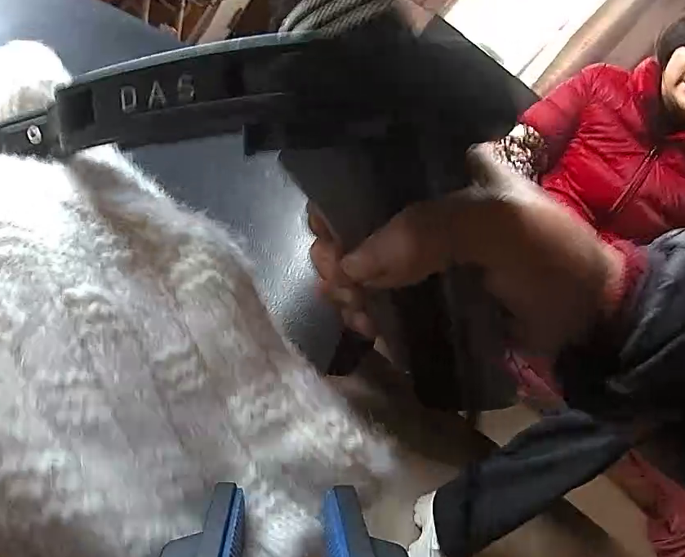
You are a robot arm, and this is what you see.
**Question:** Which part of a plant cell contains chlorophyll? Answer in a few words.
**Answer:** The chloroplasts

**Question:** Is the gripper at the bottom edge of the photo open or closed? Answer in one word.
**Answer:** Open

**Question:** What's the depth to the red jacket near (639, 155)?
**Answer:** Depth: 80 cm.

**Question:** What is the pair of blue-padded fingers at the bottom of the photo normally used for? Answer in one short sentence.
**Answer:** They are used for gripping and holding objects.

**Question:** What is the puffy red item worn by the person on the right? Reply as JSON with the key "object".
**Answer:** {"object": "jacket"}

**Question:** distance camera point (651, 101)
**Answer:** 76 cm or so.

